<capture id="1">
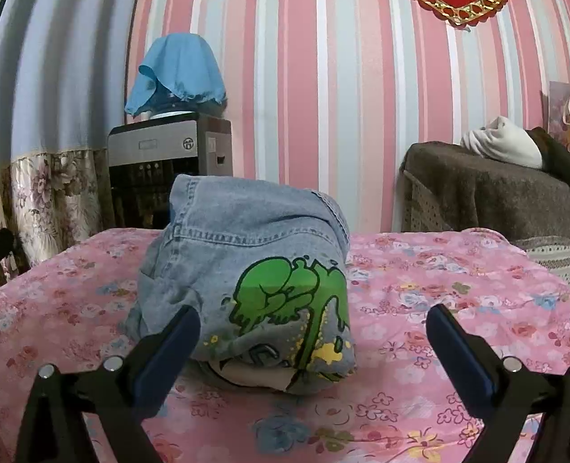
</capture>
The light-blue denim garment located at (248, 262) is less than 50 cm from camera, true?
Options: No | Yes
Yes
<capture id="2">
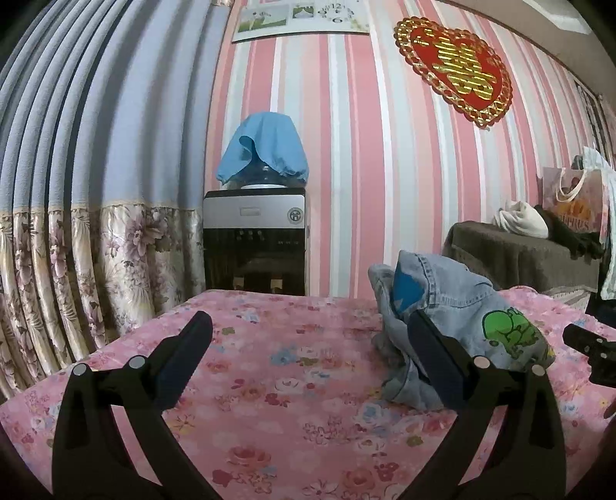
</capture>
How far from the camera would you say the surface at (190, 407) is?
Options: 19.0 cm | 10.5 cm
19.0 cm
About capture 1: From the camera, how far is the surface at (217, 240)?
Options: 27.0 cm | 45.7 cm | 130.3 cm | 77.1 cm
27.0 cm
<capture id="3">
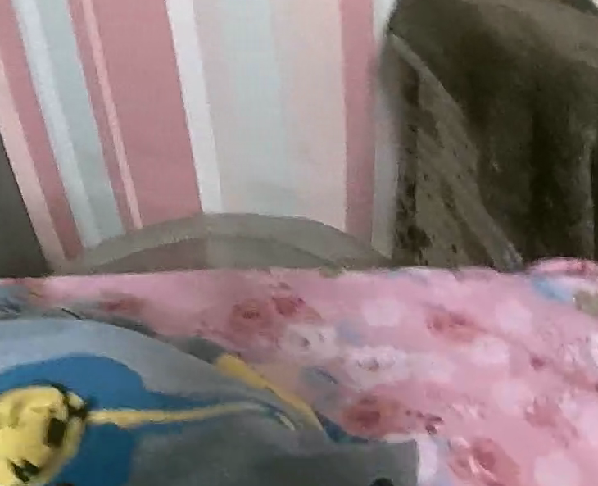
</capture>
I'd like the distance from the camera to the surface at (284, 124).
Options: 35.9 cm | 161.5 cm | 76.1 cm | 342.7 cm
76.1 cm
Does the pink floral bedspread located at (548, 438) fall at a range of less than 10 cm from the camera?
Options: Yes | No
No
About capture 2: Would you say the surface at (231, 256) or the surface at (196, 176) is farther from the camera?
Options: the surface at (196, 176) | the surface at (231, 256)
the surface at (196, 176)
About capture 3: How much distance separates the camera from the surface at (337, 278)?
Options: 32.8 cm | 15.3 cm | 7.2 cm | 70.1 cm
32.8 cm
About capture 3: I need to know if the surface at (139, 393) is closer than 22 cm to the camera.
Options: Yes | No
Yes
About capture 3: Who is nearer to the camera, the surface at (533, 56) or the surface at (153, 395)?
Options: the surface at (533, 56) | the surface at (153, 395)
the surface at (153, 395)
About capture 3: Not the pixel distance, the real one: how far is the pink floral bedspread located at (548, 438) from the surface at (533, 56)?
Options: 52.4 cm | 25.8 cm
25.8 cm
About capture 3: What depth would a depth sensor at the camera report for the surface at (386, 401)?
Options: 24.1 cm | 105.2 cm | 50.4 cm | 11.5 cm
24.1 cm
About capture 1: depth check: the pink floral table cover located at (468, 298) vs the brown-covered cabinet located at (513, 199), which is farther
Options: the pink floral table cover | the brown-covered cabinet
the brown-covered cabinet
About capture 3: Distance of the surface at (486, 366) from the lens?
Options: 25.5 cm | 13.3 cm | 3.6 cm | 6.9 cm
25.5 cm
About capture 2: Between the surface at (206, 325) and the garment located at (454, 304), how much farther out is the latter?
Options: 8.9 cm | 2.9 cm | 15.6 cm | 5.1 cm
15.6 cm
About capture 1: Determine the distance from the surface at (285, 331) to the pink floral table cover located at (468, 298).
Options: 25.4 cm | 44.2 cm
25.4 cm
